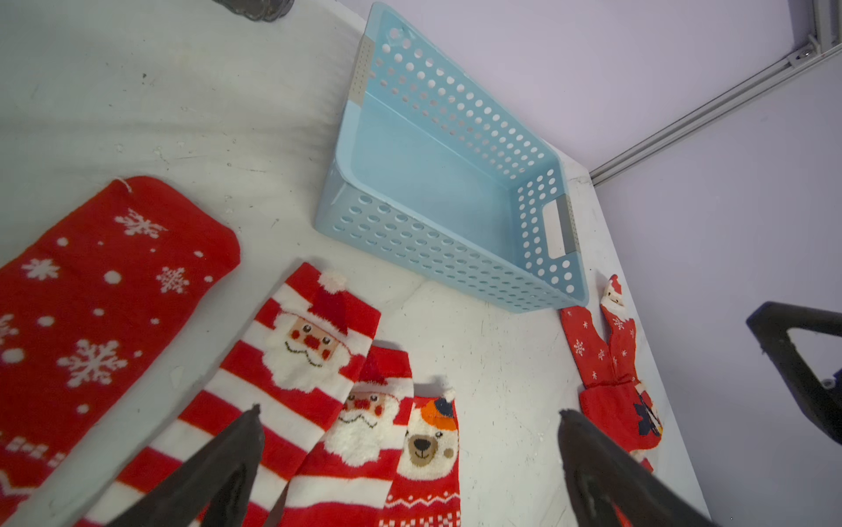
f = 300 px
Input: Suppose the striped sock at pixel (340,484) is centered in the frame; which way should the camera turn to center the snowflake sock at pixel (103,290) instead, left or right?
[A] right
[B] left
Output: B
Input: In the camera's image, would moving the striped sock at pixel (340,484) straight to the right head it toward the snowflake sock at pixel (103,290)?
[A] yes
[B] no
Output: B
